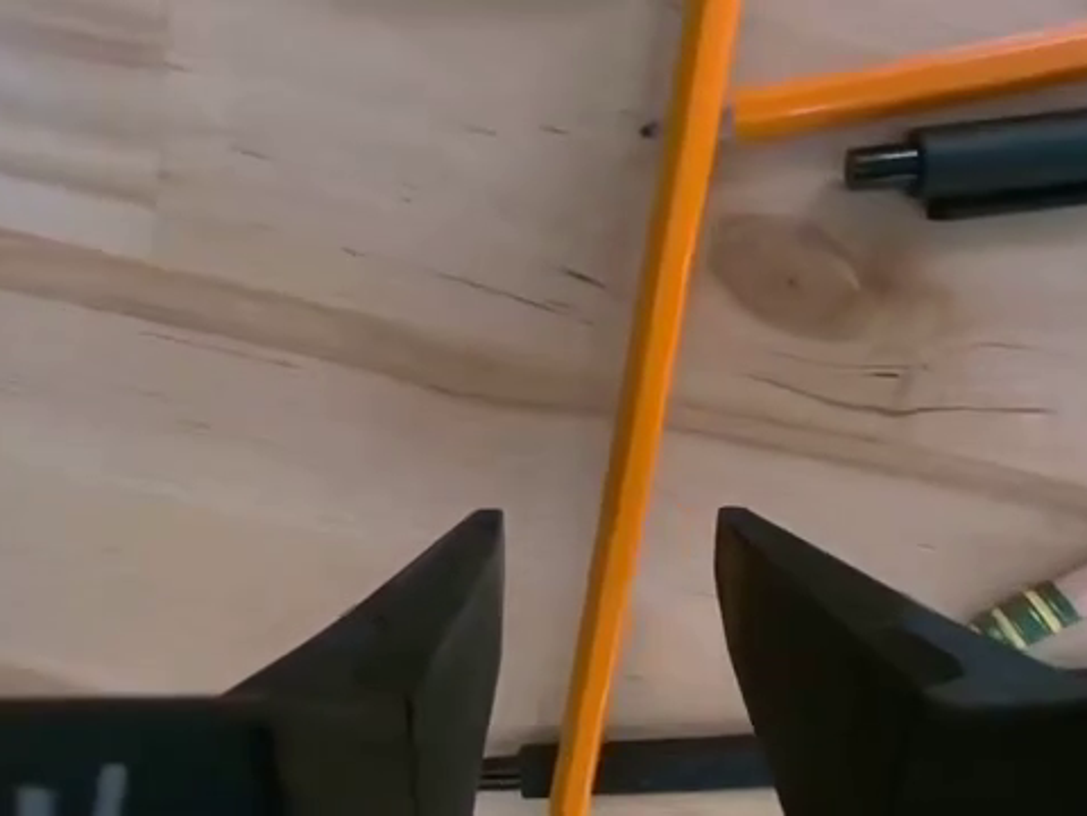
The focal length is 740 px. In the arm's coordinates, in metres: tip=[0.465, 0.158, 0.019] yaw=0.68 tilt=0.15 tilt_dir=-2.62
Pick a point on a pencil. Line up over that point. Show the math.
Pencil: pixel (660, 329)
Where the gripper would land: (627, 494)
Offset right in the image ~ 0.004 m
Offset up in the image ~ 0.027 m
Image right, in the arm's axes = (cos(yaw), sin(yaw)) = (cos(0.68), sin(0.68)) = (0.778, 0.629)
Image up, in the arm's axes = (-sin(yaw), cos(yaw)) = (-0.629, 0.778)
Move = offset right * image right + offset up * image up = 0.004 * (0.778, 0.629) + 0.027 * (-0.629, 0.778) = (-0.014, 0.024) m
Target = tip + move = (0.465, 0.158) + (-0.014, 0.024) = (0.451, 0.182) m
Distance to move = sqrt((-0.014)**2 + 0.024**2) = 0.028 m
Lined up before moving (within 0.02 m)? 0.028 >= 0.02, so no
